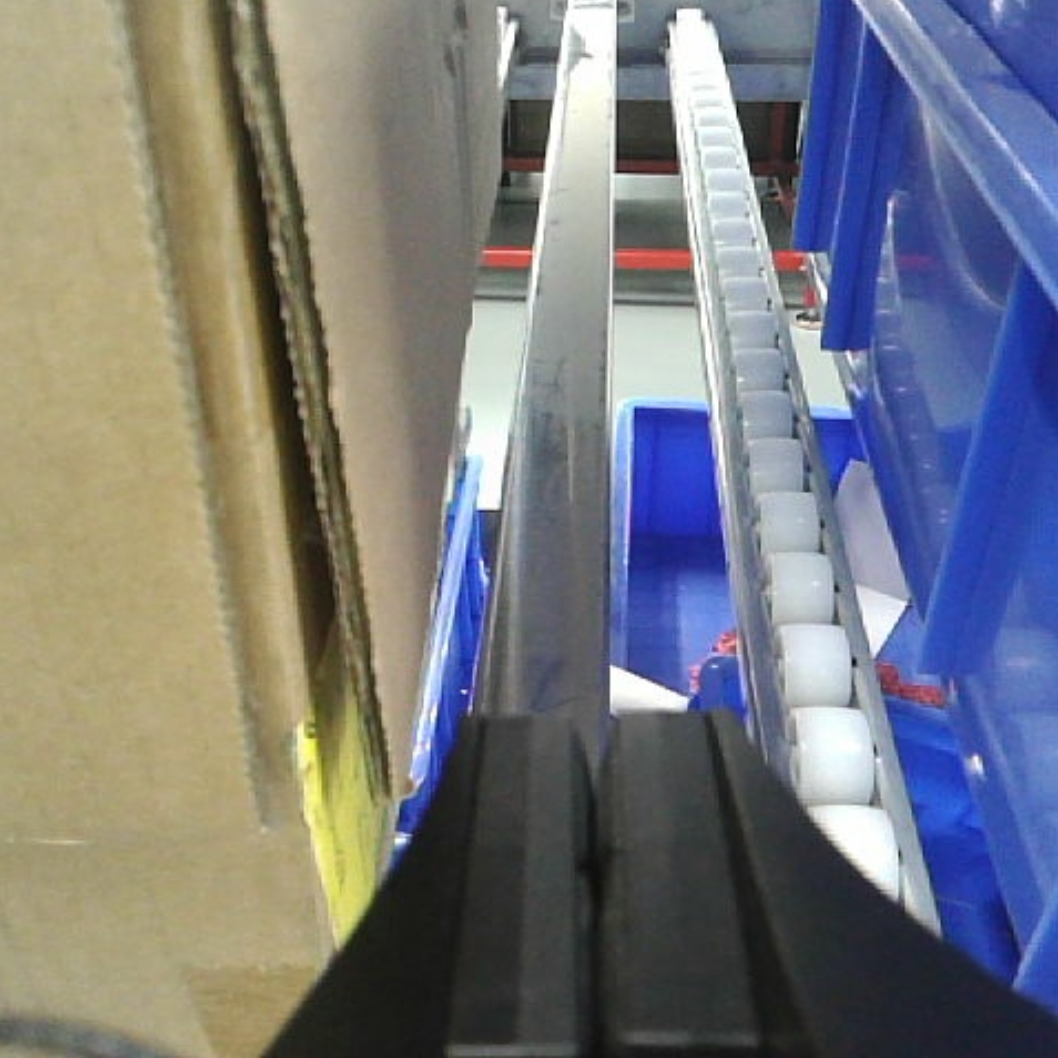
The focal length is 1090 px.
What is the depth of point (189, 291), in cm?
13.4
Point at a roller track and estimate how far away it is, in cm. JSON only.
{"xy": [770, 529], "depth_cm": 42.8}
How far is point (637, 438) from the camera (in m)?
1.168
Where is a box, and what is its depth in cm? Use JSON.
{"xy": [118, 418], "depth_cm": 13.7}
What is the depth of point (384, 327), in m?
0.197
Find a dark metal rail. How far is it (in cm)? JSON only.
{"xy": [562, 438], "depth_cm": 41.3}
